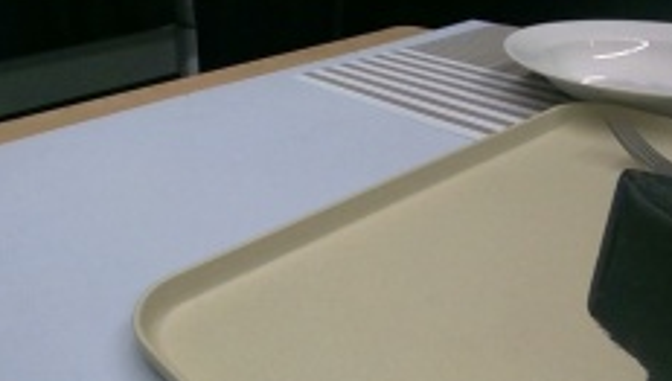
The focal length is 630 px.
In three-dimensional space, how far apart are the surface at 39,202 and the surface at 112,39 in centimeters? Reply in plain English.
Straight-line distance, the surface at 39,202 to the surface at 112,39: 154.2 cm.
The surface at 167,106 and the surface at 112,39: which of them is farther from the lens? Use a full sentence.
Depth comparison of the surface at 167,106 and the surface at 112,39: the farther is the surface at 112,39.
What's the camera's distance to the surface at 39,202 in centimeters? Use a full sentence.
In camera coordinates, the surface at 39,202 has a depth of 35.6 cm.
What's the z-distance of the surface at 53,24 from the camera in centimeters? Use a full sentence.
In this image, the depth of the surface at 53,24 is roughly 172.5 cm.
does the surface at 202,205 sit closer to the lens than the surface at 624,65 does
Yes
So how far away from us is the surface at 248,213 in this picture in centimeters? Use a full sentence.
The distance between the lens and the surface at 248,213 is 35.2 cm.
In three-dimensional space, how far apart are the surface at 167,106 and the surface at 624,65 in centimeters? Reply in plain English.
Straight-line distance, the surface at 167,106 to the surface at 624,65: 38.5 cm.
